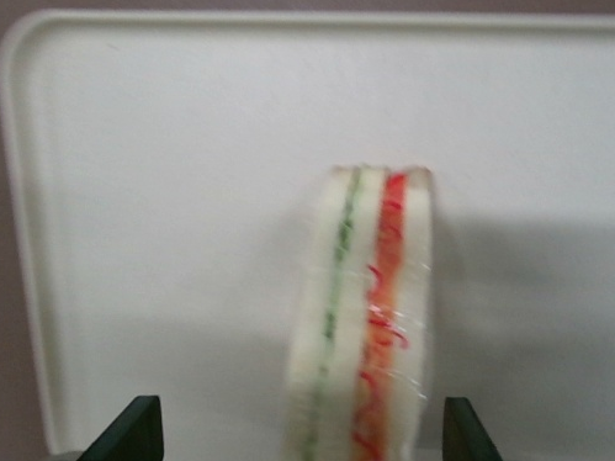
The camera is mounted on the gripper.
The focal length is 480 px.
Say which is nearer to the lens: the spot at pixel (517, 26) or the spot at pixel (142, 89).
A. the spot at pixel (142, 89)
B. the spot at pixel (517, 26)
B. the spot at pixel (517, 26)
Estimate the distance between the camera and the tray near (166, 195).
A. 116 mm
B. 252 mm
B. 252 mm
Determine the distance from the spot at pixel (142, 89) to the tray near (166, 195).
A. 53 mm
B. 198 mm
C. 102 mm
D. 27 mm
A. 53 mm
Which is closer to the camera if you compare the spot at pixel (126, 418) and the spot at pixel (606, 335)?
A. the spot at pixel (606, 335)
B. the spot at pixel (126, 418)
B. the spot at pixel (126, 418)
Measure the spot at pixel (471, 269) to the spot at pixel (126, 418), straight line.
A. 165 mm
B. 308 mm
A. 165 mm
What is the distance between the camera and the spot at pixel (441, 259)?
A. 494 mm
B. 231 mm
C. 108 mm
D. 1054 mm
B. 231 mm
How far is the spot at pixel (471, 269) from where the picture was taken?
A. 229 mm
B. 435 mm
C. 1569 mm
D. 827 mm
A. 229 mm
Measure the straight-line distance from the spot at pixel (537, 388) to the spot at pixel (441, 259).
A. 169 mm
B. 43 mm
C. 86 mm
C. 86 mm
